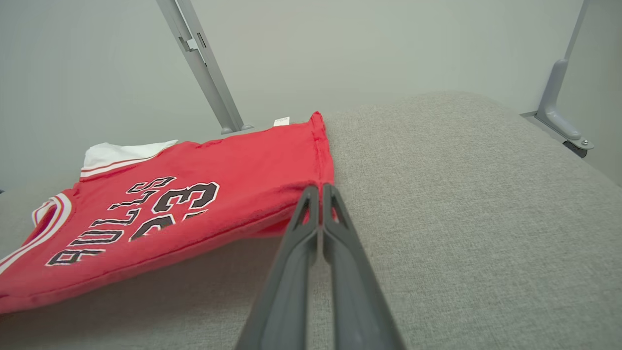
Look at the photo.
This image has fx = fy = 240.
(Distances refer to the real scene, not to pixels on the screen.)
[request] How far from the point at (526, 39) is the point at (444, 166)?
[reply] 0.665 m.
[request] Depth difference? the point at (252, 140) vs. the point at (216, 196).
[reply] 0.093 m.
[request] How far is it from the point at (412, 83) over to the point at (252, 140)?
[reply] 0.535 m.
[request] camera to the point at (526, 39) distance pls
[reply] 0.623 m.
[request] Between the point at (444, 166) and the point at (416, 213), which is at greater depth?
[reply] The point at (444, 166).
[request] How far from the point at (352, 62) is the point at (216, 196)?
[reply] 0.539 m.
[request] What's the depth of the point at (352, 62) in this frame?
[reply] 0.651 m.
